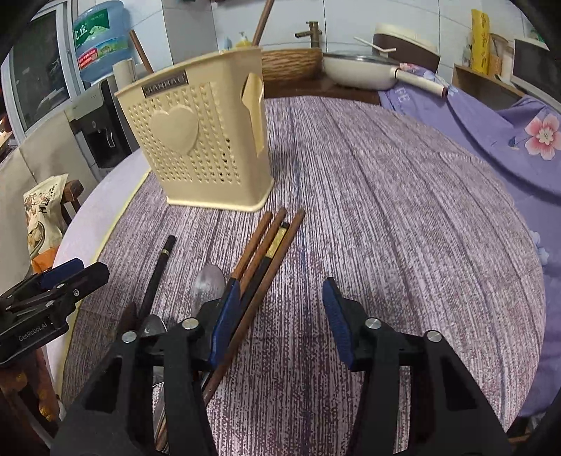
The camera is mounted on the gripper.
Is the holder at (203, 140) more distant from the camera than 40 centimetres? no
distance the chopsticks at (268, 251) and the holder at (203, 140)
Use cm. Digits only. 11.1
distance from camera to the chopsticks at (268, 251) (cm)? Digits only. 18.1
